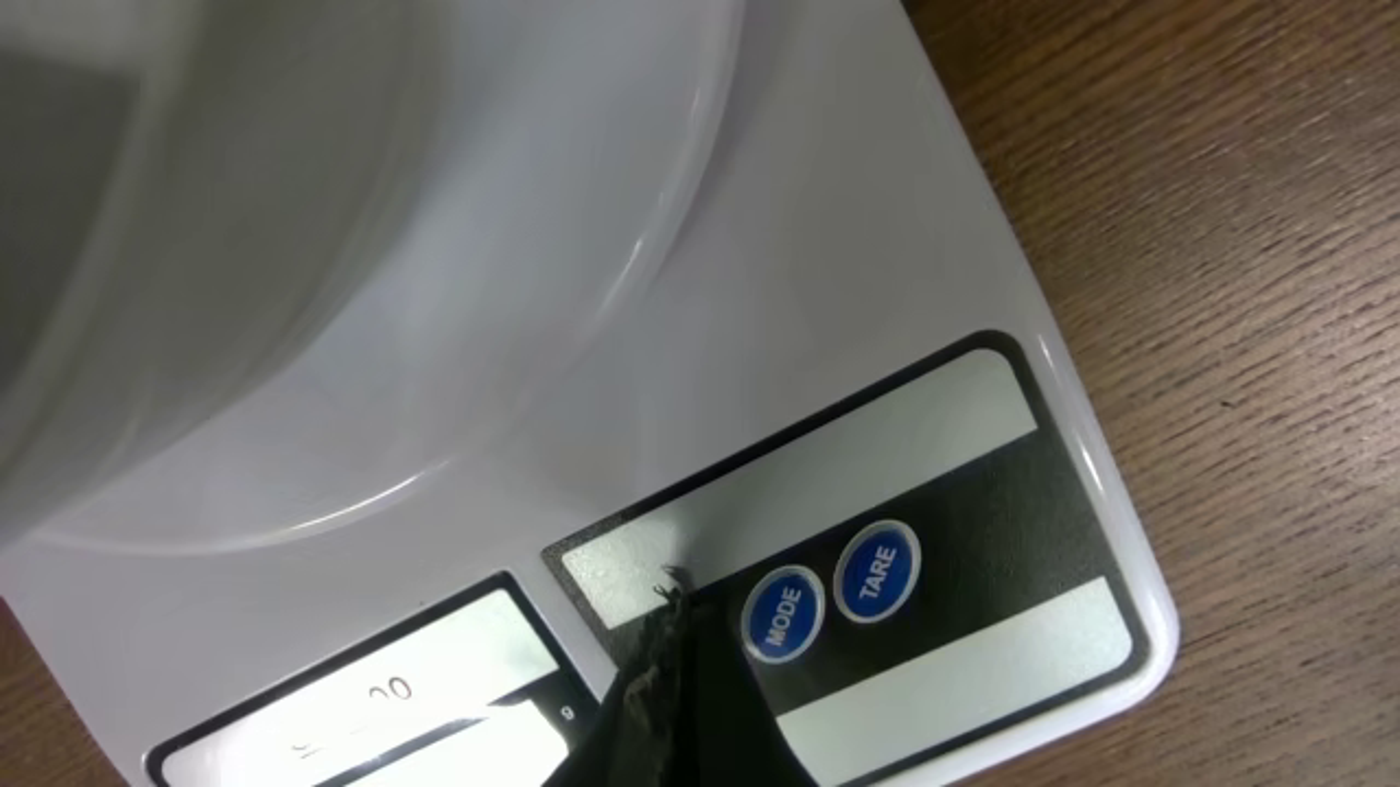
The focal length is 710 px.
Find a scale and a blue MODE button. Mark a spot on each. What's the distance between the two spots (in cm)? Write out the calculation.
Scale: at (814, 436), depth ~ 9.2 cm
Blue MODE button: at (784, 608), depth ~ 9.9 cm
Gap in the image plane ~ 2.5 cm
Depth gap = 9.9 - 9.2 = 0.7 cm
Total distance = sqrt(gap in the image plane**2 + depth gap**2) = sqrt(2.5**2 + 0.7**2) = 2.6 cm
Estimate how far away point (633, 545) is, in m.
0.097
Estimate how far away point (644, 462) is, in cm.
9.4
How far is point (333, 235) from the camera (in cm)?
7.9
